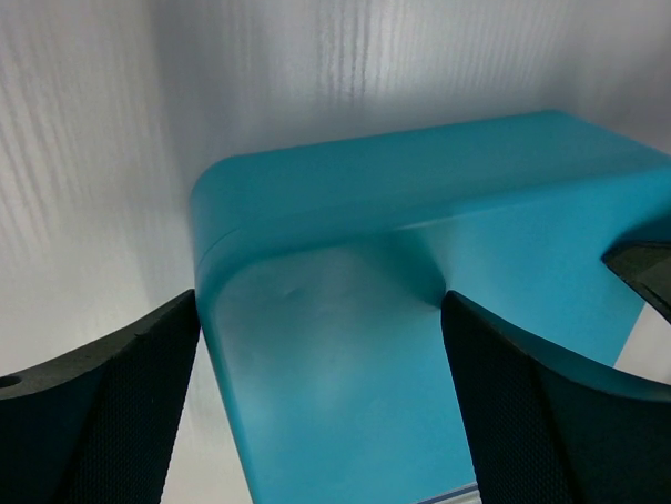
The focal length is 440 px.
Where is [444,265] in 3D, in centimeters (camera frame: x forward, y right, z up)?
(13.3, 3.3, -0.4)

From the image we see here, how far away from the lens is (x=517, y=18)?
0.506 ft

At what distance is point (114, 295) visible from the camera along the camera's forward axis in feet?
0.563

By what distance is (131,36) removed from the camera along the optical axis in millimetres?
124

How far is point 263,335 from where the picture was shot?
126 millimetres

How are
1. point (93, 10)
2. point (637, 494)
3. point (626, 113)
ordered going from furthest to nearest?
point (626, 113) > point (93, 10) > point (637, 494)

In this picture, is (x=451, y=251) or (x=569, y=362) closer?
(x=569, y=362)

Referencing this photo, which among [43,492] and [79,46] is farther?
[79,46]

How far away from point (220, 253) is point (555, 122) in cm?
13.8

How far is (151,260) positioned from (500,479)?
13.8cm

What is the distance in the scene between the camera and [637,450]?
0.057 metres

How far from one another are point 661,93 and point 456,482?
0.670 feet

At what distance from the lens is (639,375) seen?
1.182 feet

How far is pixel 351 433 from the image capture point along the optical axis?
0.165 m

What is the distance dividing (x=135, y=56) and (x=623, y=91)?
19.3 cm

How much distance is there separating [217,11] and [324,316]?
95mm

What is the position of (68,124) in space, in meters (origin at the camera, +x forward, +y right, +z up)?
(0.132, -0.083, 0.039)

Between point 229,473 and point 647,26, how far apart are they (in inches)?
12.23

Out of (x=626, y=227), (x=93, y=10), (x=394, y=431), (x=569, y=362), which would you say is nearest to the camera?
(x=569, y=362)

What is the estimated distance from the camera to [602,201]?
13.8cm

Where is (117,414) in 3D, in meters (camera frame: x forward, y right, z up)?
(0.087, -0.044, -0.033)

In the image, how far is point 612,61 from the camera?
0.176 m

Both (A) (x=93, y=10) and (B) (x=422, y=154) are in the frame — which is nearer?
(A) (x=93, y=10)
